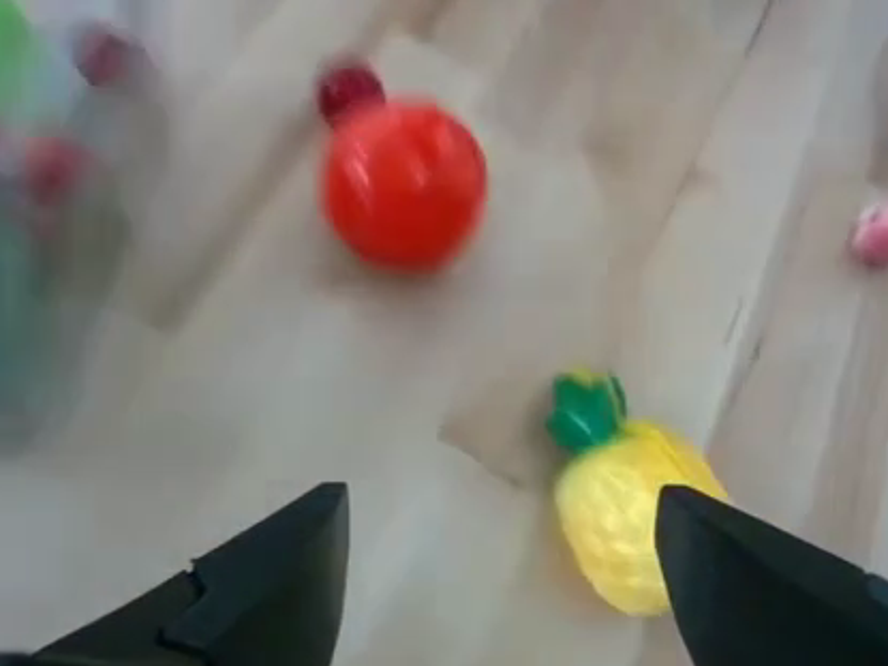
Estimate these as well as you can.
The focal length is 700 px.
Operator: I'm curious how wide the fruit @ (x=405, y=180) is. [centimeters]
Robot: About 5.0cm
Operator: I want to know how far the fruit @ (x=405, y=180) is from the camera. [centimeters]
Robot: About 20.8cm
